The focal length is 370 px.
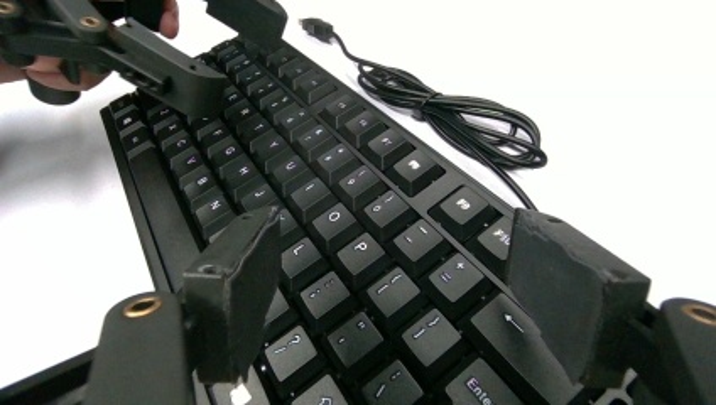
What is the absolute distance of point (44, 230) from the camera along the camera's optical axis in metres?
0.20

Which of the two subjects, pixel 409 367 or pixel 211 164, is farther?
pixel 211 164

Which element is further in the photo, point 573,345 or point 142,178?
point 142,178

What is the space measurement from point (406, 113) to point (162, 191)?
0.13 metres

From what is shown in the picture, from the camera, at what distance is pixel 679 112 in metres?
0.17

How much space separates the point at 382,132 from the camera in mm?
174

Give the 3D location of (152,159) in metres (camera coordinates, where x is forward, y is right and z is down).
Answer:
(0.196, -0.110, -0.023)

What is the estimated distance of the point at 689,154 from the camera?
157 mm

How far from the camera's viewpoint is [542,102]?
0.20 m

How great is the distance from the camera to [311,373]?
113 mm

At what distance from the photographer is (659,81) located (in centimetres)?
18.9

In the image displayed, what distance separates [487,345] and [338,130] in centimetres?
11.8

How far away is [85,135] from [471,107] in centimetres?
25.7

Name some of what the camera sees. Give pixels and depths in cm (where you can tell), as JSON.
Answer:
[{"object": "keyboard cable", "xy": [471, 118]}, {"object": "loose USB plug", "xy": [316, 26], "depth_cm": 27.1}]

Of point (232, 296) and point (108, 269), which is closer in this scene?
point (232, 296)

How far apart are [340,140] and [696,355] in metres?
0.15

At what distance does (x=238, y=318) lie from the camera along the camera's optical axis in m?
0.07

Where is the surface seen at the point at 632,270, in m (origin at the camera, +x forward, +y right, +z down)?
(0.064, 0.048, 0.012)
